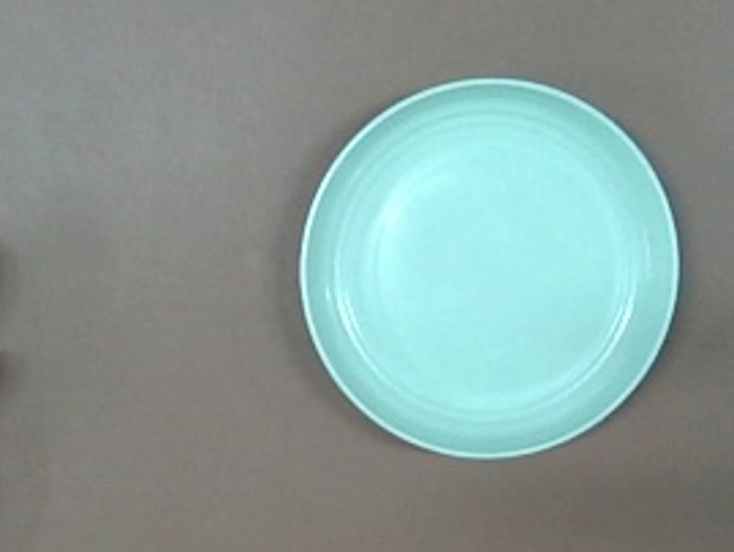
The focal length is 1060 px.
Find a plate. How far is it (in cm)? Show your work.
Position in the image: (487, 235)
Opposite edges: (300, 269), (678, 269)
Size in pixels = 678 - 300 = 378 px
Actual size: about 20.0 cm
Depth = focal length * actual size / size in pixels = 1060 * 20.0 / 378 = 56.1 cm
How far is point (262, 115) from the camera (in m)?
0.565
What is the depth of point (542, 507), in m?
0.605
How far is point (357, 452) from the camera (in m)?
0.601
